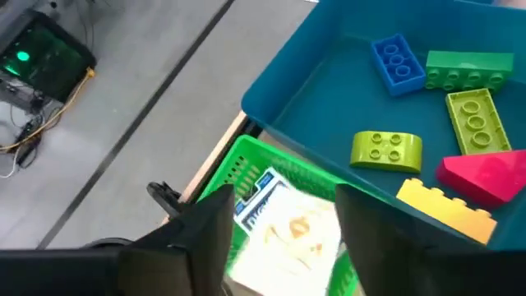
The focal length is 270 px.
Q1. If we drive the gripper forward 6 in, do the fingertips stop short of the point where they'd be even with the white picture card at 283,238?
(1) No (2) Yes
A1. (1) No

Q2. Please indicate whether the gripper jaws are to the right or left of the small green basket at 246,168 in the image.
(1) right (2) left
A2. (1) right

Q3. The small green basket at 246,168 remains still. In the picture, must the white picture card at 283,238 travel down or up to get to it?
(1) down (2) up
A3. (2) up

